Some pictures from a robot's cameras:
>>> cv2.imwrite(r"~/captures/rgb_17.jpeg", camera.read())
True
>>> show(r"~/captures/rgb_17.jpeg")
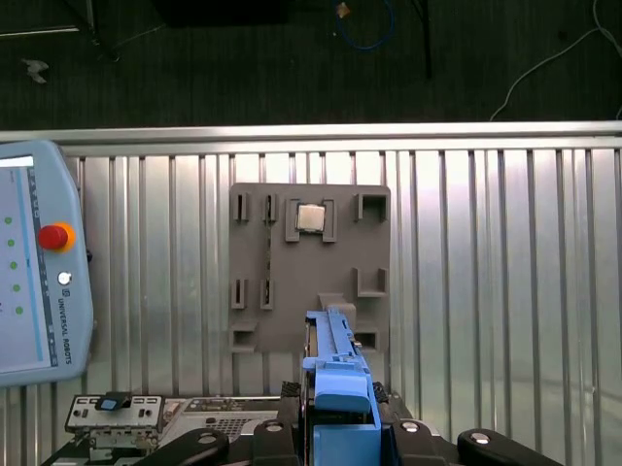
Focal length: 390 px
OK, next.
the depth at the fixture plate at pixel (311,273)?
19.5 inches
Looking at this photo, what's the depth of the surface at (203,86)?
52.3 inches
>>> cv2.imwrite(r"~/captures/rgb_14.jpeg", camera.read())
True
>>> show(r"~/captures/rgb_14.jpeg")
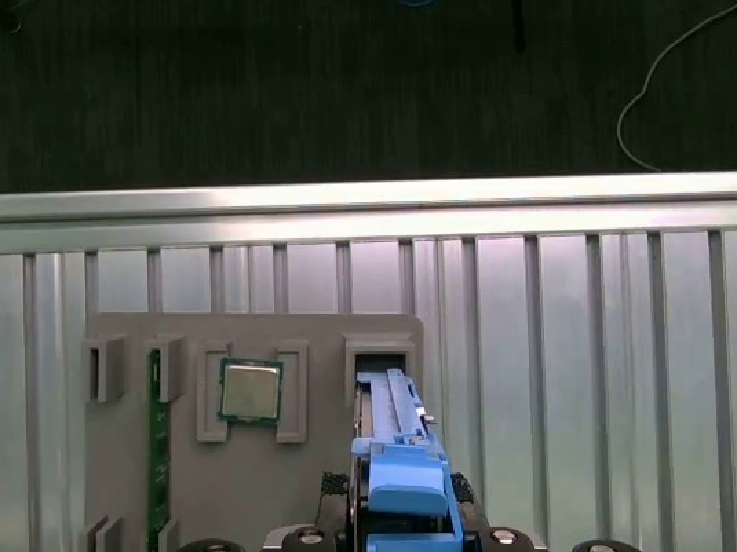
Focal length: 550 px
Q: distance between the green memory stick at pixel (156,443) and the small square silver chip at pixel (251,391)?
2.4 inches
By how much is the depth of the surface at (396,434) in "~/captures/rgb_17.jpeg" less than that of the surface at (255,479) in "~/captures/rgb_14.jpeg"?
8.9 inches
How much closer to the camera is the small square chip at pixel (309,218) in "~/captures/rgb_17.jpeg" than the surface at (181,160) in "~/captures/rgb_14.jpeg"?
26.5 inches
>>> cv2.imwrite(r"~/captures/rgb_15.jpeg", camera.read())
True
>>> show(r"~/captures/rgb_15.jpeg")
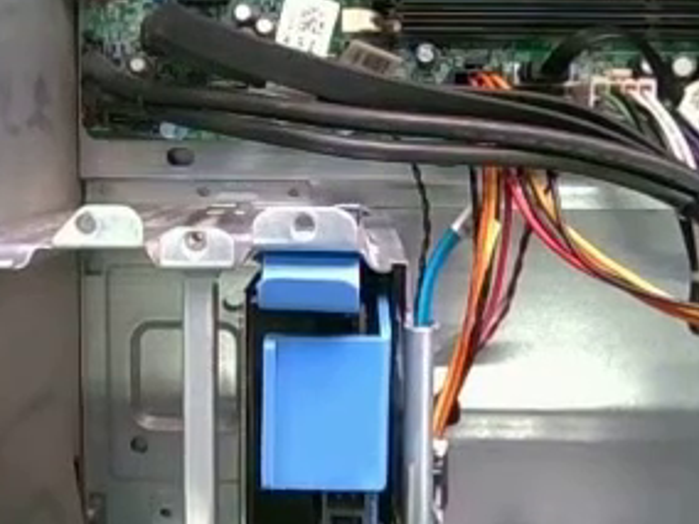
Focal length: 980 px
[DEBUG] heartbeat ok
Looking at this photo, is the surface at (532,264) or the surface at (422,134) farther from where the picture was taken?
the surface at (532,264)
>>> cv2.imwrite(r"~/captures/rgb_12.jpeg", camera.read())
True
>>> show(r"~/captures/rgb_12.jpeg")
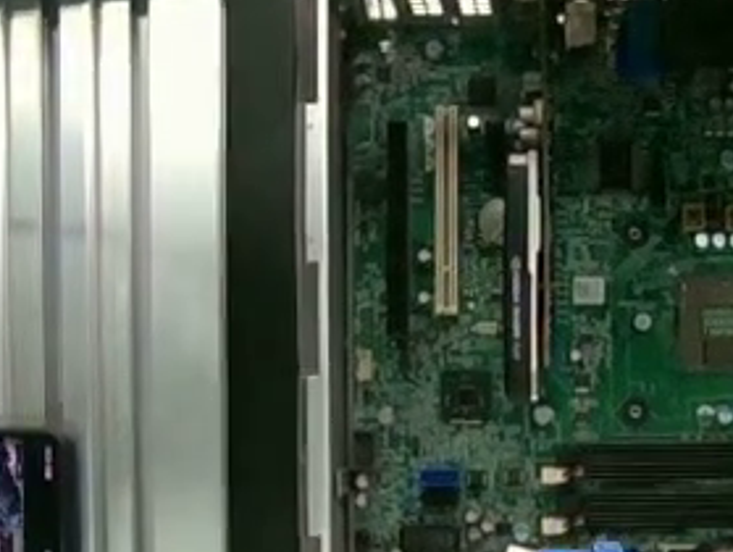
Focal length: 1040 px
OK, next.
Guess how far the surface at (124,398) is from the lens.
18.8 inches
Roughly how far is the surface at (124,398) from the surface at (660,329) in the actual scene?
9.3 inches
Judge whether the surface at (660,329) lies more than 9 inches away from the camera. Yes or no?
yes
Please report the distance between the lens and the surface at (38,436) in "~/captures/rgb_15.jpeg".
10.6 inches
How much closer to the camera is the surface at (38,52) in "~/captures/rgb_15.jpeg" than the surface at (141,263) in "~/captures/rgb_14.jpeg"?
2.9 inches
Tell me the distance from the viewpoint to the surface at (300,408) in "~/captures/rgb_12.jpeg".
11.4 inches
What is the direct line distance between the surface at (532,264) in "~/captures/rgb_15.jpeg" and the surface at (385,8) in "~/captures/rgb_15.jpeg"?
3.8 inches
